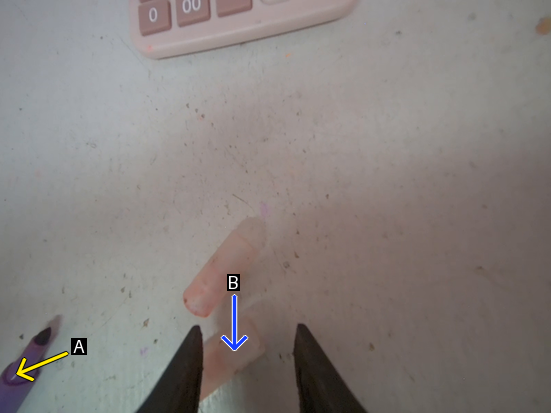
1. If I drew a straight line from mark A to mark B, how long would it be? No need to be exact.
0.11 m.
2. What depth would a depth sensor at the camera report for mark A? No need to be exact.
0.10 m.
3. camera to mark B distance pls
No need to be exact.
0.10 m.
